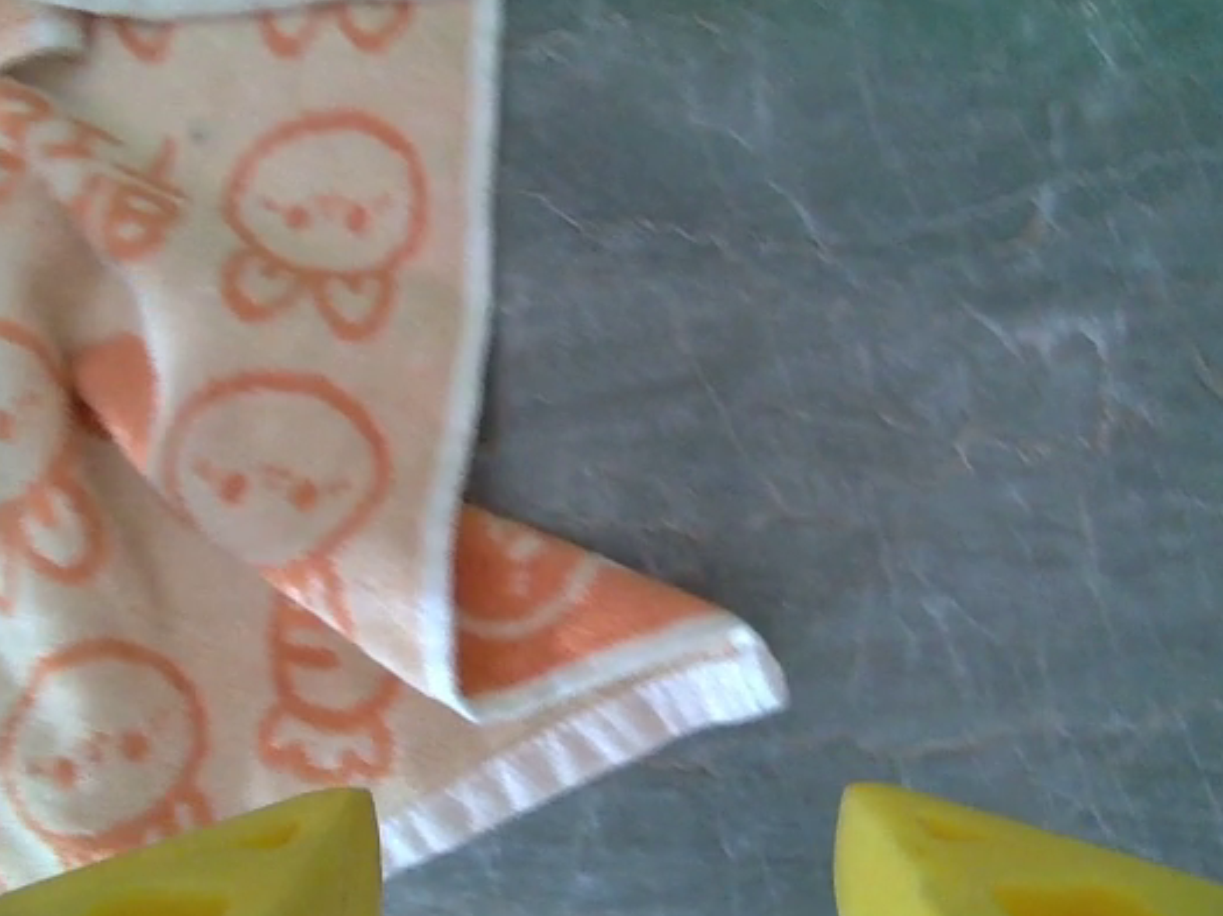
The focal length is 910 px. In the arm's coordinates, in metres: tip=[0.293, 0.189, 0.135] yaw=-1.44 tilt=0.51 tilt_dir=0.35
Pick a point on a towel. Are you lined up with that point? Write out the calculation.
Towel: pixel (178, 581)
Where the gripper would land: (663, 671)
Gap right in the picture ≈ -0.120 m
Gap up in the picture ≈ 0.018 m
Picture right, in the arm's axes = (cos(yaw), sin(yaw)) = (cos(-1.44), sin(-1.44)) = (0.130, -0.991)
Picture up, in the arm's axes = (-sin(yaw), cos(yaw)) = (0.991, 0.130)
Move = gap right · picture right + gap up · picture up = -0.120 · (0.130, -0.991) + 0.018 · (0.991, 0.130) = (0.002, 0.121) m
New position = tip + move = (0.293, 0.189) + (0.002, 0.121) = (0.295, 0.310) m
Length of the move = √(0.002² + 0.121²) = 0.121 m
Lined up (within 0.02 m)? 0.121 ≥ 0.02, so no
